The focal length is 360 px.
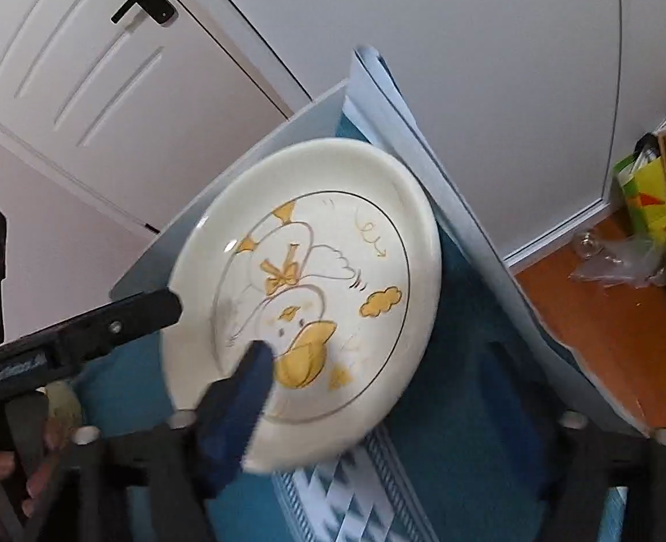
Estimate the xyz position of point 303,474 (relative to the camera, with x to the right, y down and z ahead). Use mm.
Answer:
(-17, 97, 149)

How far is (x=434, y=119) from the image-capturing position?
0.389 meters

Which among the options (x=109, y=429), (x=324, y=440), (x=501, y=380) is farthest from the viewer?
(x=109, y=429)

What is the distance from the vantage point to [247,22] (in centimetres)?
24.0

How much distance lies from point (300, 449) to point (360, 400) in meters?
0.031

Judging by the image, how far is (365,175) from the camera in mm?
159

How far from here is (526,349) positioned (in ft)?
0.375

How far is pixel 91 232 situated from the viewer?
1072mm

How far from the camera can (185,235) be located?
0.234 metres

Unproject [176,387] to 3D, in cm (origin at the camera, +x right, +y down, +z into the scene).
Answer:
(-8.7, 6.3, 17.4)

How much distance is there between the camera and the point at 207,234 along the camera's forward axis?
21.2 centimetres

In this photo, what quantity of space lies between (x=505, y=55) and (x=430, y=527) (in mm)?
442

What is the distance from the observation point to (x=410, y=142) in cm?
12.9

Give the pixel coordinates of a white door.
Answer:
[56, 37]

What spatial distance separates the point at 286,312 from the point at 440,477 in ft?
0.348

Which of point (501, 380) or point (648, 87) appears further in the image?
point (648, 87)

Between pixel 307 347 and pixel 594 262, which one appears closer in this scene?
pixel 307 347

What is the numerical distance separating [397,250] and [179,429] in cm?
10.7
